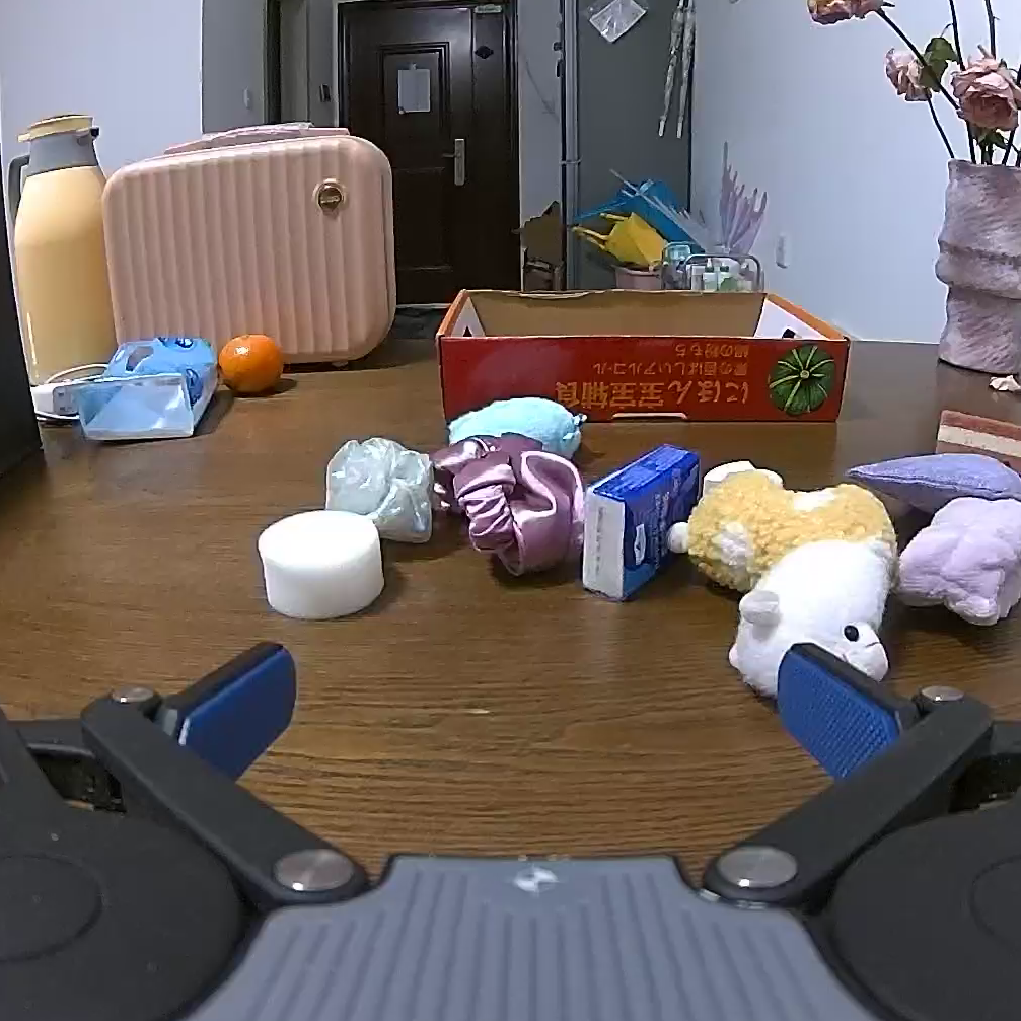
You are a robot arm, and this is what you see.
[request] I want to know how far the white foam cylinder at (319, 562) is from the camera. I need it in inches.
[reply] Around 13.3in.
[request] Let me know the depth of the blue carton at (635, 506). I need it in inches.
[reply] Around 13.5in.
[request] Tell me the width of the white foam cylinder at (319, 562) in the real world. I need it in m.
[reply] Around 0.057m.
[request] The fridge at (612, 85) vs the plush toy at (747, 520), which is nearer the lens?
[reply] The plush toy.
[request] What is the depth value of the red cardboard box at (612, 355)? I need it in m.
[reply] Around 0.572m.
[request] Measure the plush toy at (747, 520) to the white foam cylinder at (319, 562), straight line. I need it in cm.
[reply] Around 19.7cm.
